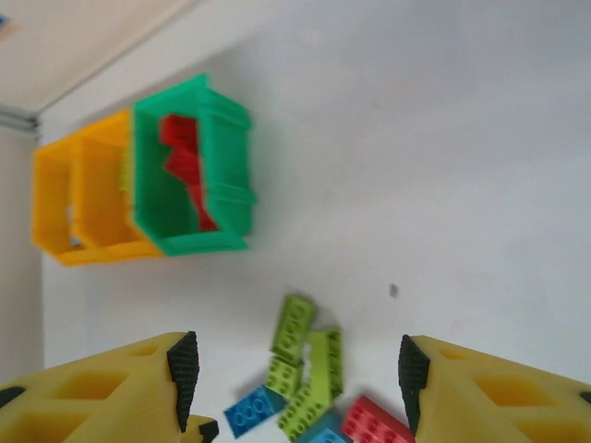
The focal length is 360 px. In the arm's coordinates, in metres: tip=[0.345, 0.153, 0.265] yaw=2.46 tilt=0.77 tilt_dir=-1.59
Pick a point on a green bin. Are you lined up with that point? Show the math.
Green bin: pixel (188, 167)
Where the gripper would land if lowered vertically: (448, 291)
Error right in the image ≈ -0.266 m
Error up in the image ≈ 0.132 m
Image right, in the arm's axes = (cos(yaw), sin(yaw)) = (cos(2.46), sin(2.46)) = (-0.777, 0.630)
Image up, in the arm's axes = (-sin(yaw), cos(yaw)) = (-0.630, -0.777)
Move = error right × image right + error up × image up = -0.266 × (-0.777, 0.630) + 0.132 × (-0.630, -0.777) = (0.124, -0.270) m
Goal = tip + move = (0.345, 0.153) + (0.124, -0.270) = (0.469, -0.117) m
Length of the move = √(0.124² + (-0.270)²) = 0.297 m
Lined up (within 0.02 m)? 0.297 ≥ 0.02, so no
